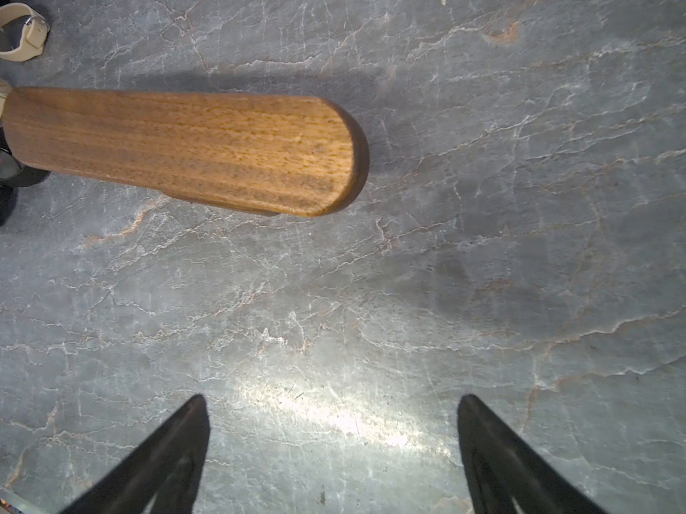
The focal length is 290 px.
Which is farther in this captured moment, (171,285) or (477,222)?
(171,285)

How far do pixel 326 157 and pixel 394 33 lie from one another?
0.14m

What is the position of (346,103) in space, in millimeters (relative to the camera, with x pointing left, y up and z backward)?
(-2, 104, -207)

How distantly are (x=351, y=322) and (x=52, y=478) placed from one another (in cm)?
32.3

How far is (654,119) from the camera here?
0.16 metres

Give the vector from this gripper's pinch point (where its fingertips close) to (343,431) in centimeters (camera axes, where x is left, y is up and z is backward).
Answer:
(-0.3, -5.9, -9.7)

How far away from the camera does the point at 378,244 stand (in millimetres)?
195

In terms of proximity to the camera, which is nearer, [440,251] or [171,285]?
[440,251]

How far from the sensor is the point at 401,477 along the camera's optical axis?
182 millimetres

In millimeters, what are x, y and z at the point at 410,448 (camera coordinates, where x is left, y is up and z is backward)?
(-41, -110, -182)

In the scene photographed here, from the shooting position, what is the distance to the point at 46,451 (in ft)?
0.87

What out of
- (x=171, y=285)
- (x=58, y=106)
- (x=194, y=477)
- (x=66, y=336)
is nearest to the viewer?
(x=194, y=477)

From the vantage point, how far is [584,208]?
166mm

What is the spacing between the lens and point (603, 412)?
0.16m

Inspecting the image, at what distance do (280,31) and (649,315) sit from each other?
297mm

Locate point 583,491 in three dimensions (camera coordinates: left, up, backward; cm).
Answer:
(-12.5, -11.4, -15.9)

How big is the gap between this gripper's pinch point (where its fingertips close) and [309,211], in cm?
7.5

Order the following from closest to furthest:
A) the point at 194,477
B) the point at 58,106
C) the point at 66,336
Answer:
the point at 194,477
the point at 58,106
the point at 66,336

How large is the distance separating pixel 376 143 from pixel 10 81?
46.1cm

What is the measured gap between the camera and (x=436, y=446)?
17.8cm

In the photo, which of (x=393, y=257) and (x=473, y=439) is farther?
(x=393, y=257)

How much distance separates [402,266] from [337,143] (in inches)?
3.80

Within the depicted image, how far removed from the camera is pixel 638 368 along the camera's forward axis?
0.514 feet

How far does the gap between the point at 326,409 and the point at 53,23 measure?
0.49 m

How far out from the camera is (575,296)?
0.542 feet

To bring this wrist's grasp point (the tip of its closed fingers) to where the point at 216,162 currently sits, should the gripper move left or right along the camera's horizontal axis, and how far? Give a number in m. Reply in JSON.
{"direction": "left", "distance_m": 0.058}

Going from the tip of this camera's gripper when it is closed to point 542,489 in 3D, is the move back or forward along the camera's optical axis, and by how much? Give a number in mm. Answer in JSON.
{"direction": "back", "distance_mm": 34}
